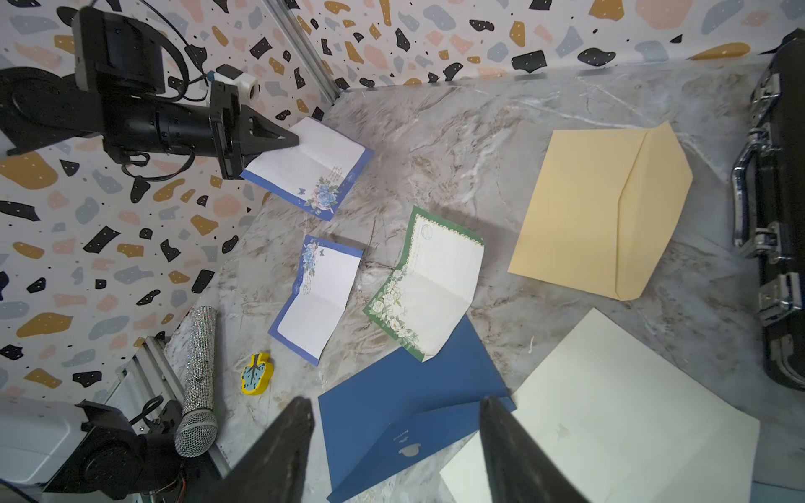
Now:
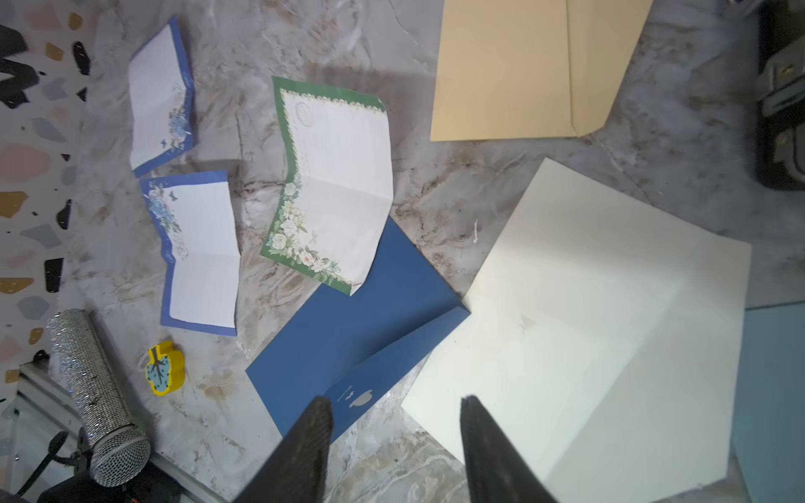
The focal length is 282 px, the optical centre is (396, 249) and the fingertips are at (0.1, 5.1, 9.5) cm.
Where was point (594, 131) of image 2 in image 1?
[632, 300]
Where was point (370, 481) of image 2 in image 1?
out of view
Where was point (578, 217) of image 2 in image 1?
[617, 359]
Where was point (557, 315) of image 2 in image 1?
[590, 433]
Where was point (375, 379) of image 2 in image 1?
[424, 437]
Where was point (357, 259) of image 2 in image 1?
[434, 337]
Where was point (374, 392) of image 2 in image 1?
[421, 449]
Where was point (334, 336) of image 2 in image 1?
[398, 391]
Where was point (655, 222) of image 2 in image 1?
[681, 382]
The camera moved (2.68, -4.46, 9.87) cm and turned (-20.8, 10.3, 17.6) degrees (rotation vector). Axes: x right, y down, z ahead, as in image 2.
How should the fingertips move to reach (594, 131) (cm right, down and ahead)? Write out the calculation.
In image 1: (632, 300)
Lens distortion: small
Corrected for the turn = (632, 300) rotated by (20.8, -10.3, -17.6) degrees = (553, 137)
Disparity in x = 553 - 594 = -41 px
Pixels from centre = 553 - 396 = 157 px
Depth = (focal length · move right - pixels from centre · move ahead) / disparity = (282 · 2.68 - 157 · 9.87) / (-41) = (755.76 - 1549.59) / (-41) = -793.83 / (-41) = 19.4 cm
Right of the camera ≈ 13.6 cm
Down from the camera ≈ -7.6 cm
Offset = (right, down, depth) - fingertips = (13.6, -7.6, 19.4) - (0.1, 5.1, 9.5) = (13.5, -12.7, 9.9) cm
Would closing now pinch that exact spot? no
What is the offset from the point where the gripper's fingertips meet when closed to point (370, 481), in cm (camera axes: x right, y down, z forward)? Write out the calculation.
In image 1: out of view, so can't triangulate
Depth ≈ 24.9 cm
Right of the camera ≈ -2.4 cm
Down from the camera ≈ 19.1 cm
Offset = (right, down, depth) - fingertips = (-2.4, 19.1, 24.9) - (0.1, 5.1, 9.5) = (-2.5, 14.0, 15.4) cm
Would closing now pinch that exact spot? no
